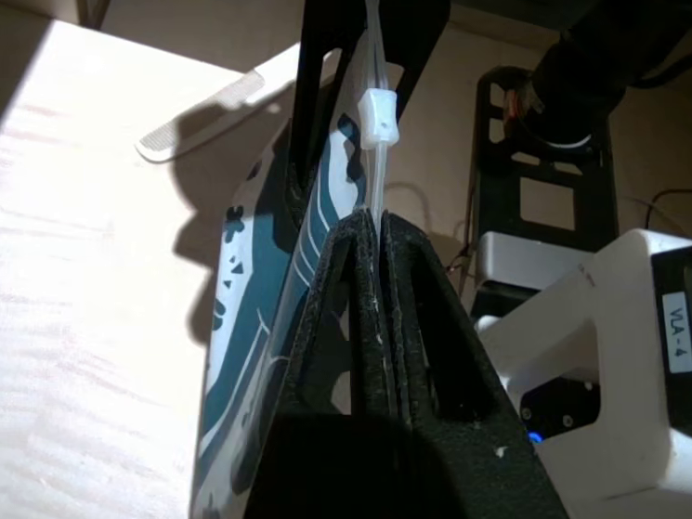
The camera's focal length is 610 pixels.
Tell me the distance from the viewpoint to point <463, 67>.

1.564m.

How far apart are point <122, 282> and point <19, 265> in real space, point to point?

~0.054m

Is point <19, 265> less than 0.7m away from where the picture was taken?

yes

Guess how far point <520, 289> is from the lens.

It's 0.562m away.

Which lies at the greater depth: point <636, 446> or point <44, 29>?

That would be point <44, 29>.

